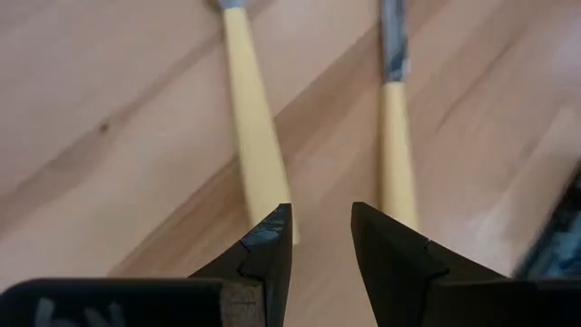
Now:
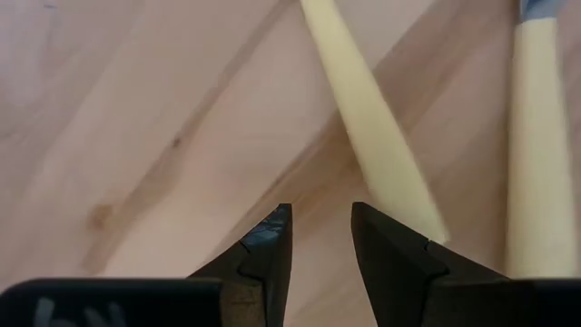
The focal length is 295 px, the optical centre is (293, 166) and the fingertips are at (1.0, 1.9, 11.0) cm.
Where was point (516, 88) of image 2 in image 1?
[383, 124]
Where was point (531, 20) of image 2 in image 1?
[391, 82]
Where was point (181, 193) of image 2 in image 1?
[99, 186]
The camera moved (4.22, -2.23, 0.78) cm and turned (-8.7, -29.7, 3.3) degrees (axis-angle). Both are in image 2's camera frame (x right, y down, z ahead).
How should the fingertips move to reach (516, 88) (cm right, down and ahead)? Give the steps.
Match in image 1: (383, 124)
Lens distortion: small
With the camera's turn undone = (383, 124) rotated by (8.7, 29.7, -3.3) degrees = (611, 35)
Parallax in x = 611 - 516 = 95 px
Pixels from centre = 611 - 293 = 318 px
Depth = (focal length * move right - pixels from centre * move ahead) / parallax = (295 * 4.22 - 318 * 0.78) / 95 = (1244.9 - 248.04) / 95 = 996.86 / 95 = 10.5 cm
Right of the camera = (x - centre x) * depth / focal length = (516 - 293) * 10.5 / 295 = 7.9 cm
Down from the camera = (y - centre y) * depth / focal length = (88 - 166) * 10.5 / 295 = -2.8 cm
Offset = (right, down, depth) - fingertips = (7.9, -2.8, 10.5) - (1.0, 1.9, 11.0) = (6.9, -4.7, -0.5) cm
If I closed now, would that point be between the fingertips? no
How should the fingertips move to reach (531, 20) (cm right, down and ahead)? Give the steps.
Match in image 1: (391, 82)
Lens distortion: small
With the camera's turn undone = (391, 82) rotated by (8.7, 29.7, -3.3) degrees = (631, -35)
Parallax in x = 631 - 531 = 100 px
Pixels from centre = 631 - 293 = 338 px
Depth = (focal length * move right - pixels from centre * move ahead) / parallax = (295 * 4.22 - 338 * 0.78) / 100 = (1244.9 - 263.64) / 100 = 981.26 / 100 = 9.8 cm
Right of the camera = (x - centre x) * depth / focal length = (531 - 293) * 9.8 / 295 = 7.9 cm
Down from the camera = (y - centre y) * depth / focal length = (20 - 166) * 9.8 / 295 = -4.9 cm
Offset = (right, down, depth) - fingertips = (7.9, -4.9, 9.8) - (1.0, 1.9, 11.0) = (6.9, -6.8, -1.2) cm
If I closed now, would that point be between the fingertips? no
